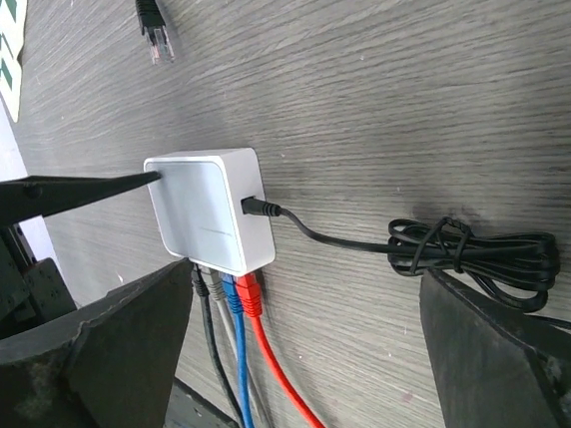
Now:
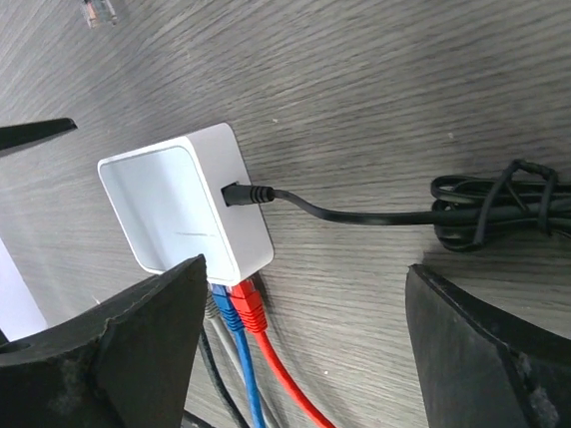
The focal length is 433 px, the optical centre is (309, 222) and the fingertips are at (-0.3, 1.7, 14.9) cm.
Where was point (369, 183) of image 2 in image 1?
[343, 213]
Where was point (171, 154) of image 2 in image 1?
[206, 166]
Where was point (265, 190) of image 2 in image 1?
[274, 206]
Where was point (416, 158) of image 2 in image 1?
[376, 200]
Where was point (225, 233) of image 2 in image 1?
[239, 235]
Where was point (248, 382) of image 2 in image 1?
[240, 360]
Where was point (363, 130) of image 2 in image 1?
[342, 174]
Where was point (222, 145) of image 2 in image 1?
[246, 165]
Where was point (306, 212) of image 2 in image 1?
[297, 227]
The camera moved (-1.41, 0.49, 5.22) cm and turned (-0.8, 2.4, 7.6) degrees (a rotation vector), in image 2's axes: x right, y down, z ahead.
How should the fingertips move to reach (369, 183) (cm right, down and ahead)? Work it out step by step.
In image 1: (343, 213)
Lens distortion: small
Without the rotation = (343, 213) rotated by (0.8, -2.4, -7.6) degrees = (323, 204)
Shift in x = 323 - 369 = -46 px
Pixels from centre = 323 - 309 = 14 px
Depth = (focal length * move right - pixels from centre * move ahead) / shift = (433 * (-1.41) - 14 * 5.22) / (-46) = (-610.53 - 73.08) / (-46) = -683.61 / (-46) = 14.9 cm
Right of the camera = (x - centre x) * depth / focal length = (369 - 309) * 14.9 / 433 = 2.1 cm
Down from the camera = (y - centre y) * depth / focal length = (183 - 222) * 14.9 / 433 = -1.3 cm
From the fingertips = (right, down, depth) - fingertips = (2.1, -1.3, 14.9) - (-0.3, 1.7, 14.9) = (2.4, -3.0, 0.0) cm
Between the fingers? no
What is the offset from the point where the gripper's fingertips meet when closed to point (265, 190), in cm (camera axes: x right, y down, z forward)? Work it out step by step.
In image 1: (274, 206)
Lens distortion: too large to triangulate
Depth by eye: about 16.4 cm
Right of the camera = (x - centre x) * depth / focal length = (265 - 309) * 16.4 / 433 = -1.7 cm
Down from the camera = (y - centre y) * depth / focal length = (190 - 222) * 16.4 / 433 = -1.2 cm
From the fingertips = (right, down, depth) - fingertips = (-1.7, -1.2, 16.4) - (-0.3, 1.7, 14.9) = (-1.4, -2.9, 1.5) cm
Between the fingers? no
